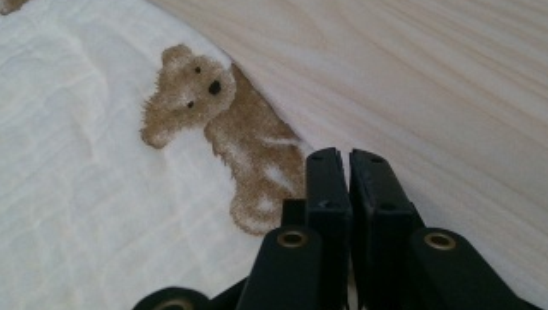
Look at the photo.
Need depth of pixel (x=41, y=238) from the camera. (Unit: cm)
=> Around 12.7 centimetres
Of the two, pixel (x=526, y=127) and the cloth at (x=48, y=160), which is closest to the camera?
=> Pixel (x=526, y=127)
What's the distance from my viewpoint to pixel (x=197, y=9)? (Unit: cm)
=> Around 16.8 centimetres
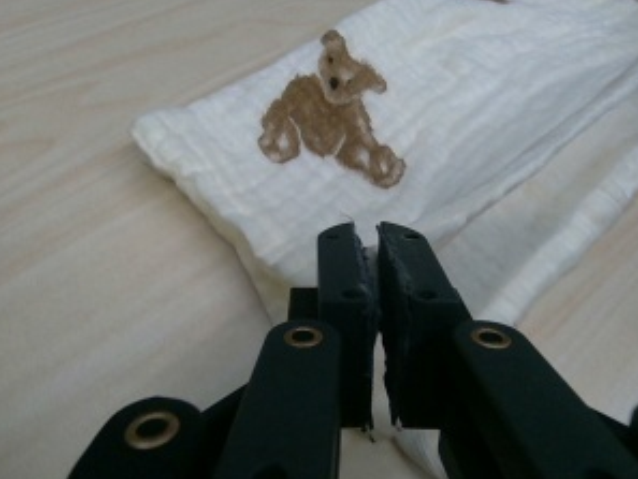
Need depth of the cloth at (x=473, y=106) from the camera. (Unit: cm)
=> Around 21.1 centimetres
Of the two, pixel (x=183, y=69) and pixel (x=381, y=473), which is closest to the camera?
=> Pixel (x=381, y=473)
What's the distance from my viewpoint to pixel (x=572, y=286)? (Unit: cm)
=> Around 16.3 centimetres
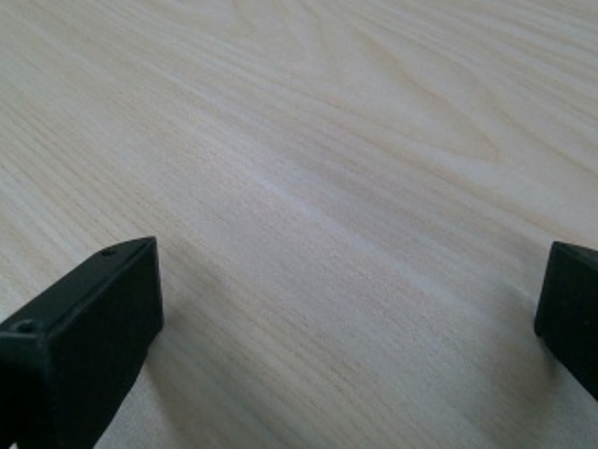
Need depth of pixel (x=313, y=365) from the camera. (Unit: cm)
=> Around 9.4 centimetres
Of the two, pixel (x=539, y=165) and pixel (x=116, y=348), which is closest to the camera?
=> Pixel (x=116, y=348)
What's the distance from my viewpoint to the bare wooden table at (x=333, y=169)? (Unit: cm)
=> Around 11.9 centimetres
